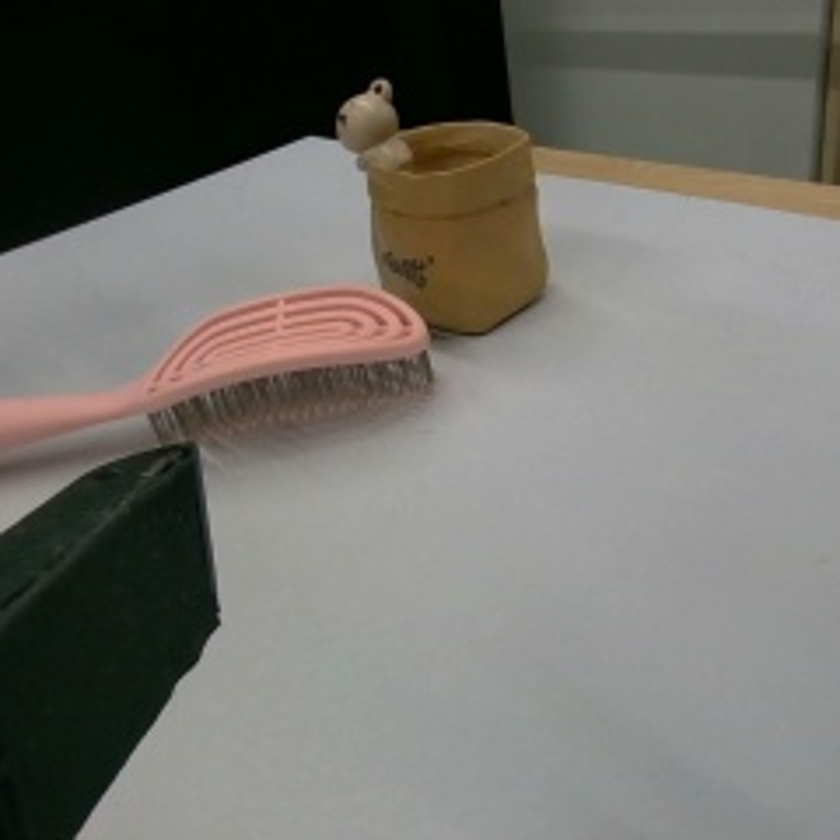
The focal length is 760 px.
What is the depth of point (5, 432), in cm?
29.7
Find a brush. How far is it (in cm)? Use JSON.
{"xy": [173, 390], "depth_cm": 29.1}
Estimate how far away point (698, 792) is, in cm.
16.8
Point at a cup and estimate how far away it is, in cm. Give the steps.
Location: (463, 229)
Edges: (371, 241), (537, 218)
Size in the image = sqrt((537 - 371)**2 + (241 - 218)**2) = 168 px
Actual size ~ 7.7 cm
Depth = focal length * actual size / size in the image = 760 * 7.7 / 168 = 34.8 cm
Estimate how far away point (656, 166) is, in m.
0.551
